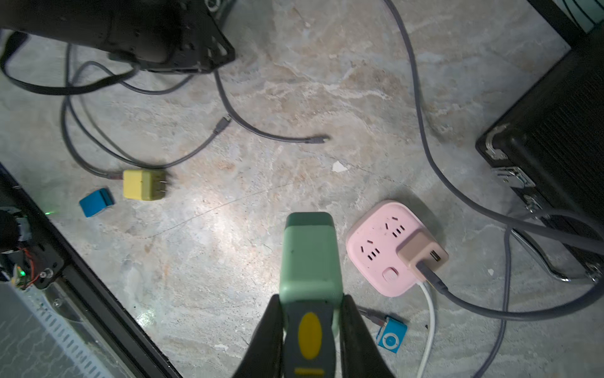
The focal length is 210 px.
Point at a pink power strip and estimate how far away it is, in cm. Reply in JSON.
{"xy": [387, 227], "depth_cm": 27.3}
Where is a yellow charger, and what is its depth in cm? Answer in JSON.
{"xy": [143, 181], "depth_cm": 30.1}
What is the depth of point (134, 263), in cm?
33.8
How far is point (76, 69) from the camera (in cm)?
33.4
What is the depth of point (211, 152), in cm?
31.8
